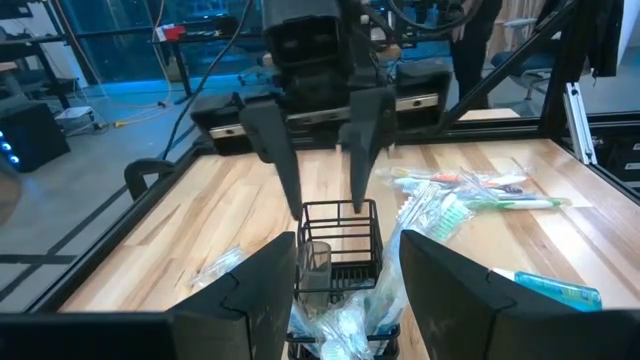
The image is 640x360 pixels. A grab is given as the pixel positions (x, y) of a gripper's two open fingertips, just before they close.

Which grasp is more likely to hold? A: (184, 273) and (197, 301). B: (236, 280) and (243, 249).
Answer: B

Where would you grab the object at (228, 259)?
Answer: [[221, 253], [238, 278]]

